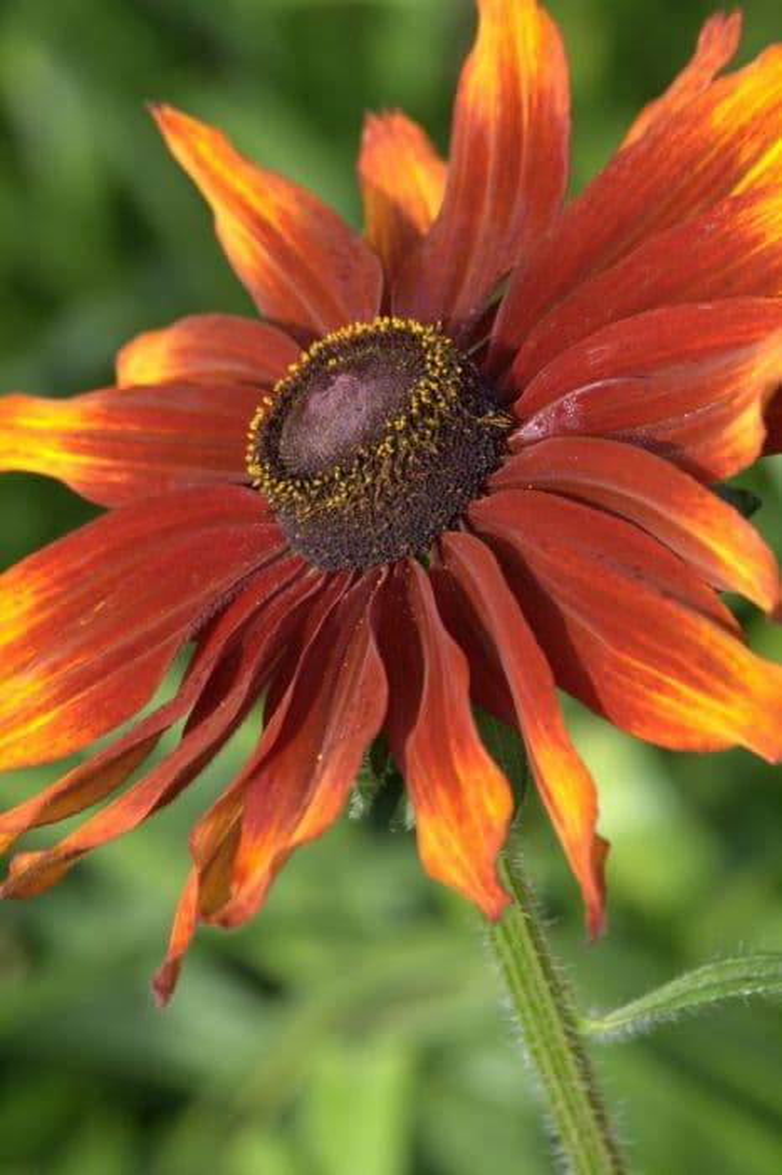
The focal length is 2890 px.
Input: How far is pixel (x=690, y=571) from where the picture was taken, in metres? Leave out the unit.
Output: 0.202
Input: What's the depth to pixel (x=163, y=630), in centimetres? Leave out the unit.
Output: 22.6
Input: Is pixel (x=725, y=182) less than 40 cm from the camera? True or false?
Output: true
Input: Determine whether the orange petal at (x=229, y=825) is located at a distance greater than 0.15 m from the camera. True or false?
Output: true
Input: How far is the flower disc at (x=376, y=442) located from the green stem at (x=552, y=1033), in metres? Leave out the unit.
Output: 0.047
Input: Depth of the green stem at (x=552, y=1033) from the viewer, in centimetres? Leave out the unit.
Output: 21.6
